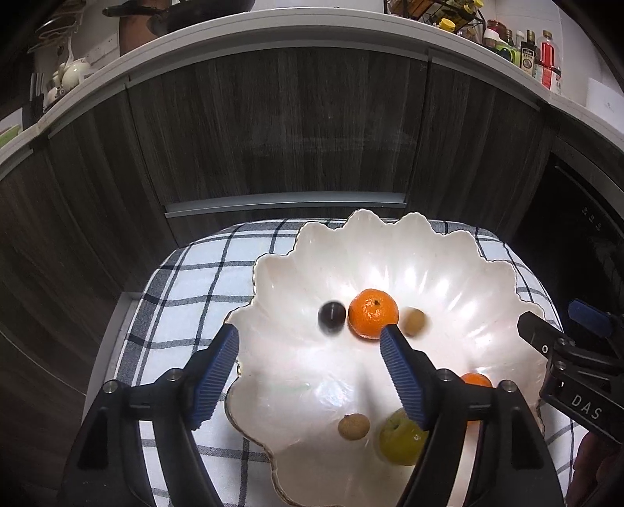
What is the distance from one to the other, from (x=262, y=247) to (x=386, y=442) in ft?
0.854

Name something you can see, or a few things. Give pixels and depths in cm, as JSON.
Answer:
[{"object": "big white bowl", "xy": [448, 257], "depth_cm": 23.6}, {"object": "small brown fruit", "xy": [414, 321], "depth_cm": 21.5}, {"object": "checked cloth", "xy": [187, 281], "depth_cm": 26.8}, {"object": "dark plum", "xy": [332, 317], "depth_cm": 21.3}, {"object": "green fruit", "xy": [399, 438], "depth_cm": 11.8}]

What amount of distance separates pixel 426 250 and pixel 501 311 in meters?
0.111

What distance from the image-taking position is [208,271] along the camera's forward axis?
280mm

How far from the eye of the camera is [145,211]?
1.644 feet

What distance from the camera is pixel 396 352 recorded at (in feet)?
0.298

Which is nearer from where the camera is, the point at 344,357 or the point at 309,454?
the point at 309,454

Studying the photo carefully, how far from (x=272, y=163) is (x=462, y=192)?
1.499ft

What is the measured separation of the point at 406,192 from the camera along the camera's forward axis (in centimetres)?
50.4

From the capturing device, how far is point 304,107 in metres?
0.366

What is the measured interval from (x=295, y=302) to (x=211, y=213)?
0.404m

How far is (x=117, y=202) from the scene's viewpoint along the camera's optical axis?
464 millimetres

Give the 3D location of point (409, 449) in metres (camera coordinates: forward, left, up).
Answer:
(0.111, -0.065, -0.118)

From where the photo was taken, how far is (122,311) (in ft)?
2.430

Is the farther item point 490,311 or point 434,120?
point 434,120

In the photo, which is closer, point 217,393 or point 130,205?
point 217,393

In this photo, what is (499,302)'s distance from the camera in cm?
19.3

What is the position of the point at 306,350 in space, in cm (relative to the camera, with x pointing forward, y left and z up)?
(20.6, 0.2, -7.6)
